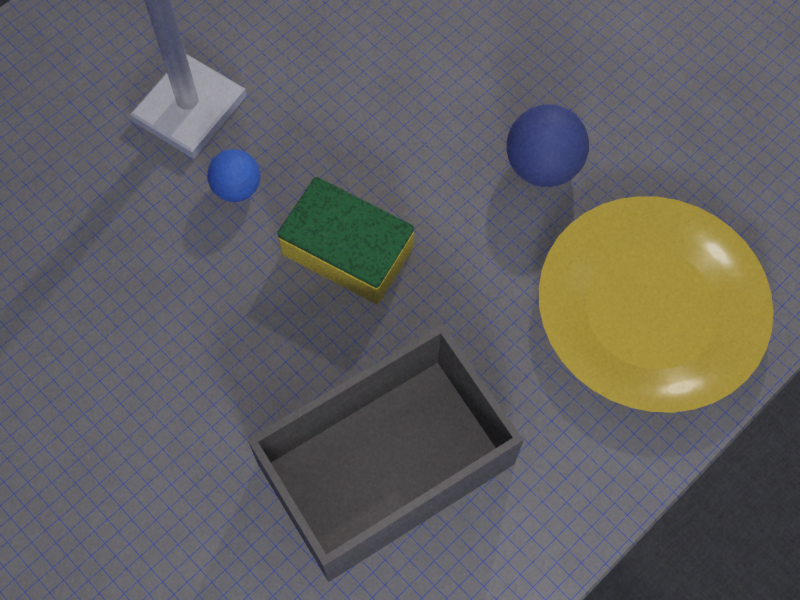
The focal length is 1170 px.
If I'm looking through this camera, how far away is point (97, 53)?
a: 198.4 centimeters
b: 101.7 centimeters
b
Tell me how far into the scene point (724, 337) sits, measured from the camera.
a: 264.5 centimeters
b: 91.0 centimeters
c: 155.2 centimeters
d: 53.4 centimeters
b
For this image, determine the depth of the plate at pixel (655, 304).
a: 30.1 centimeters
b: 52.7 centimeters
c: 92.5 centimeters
c
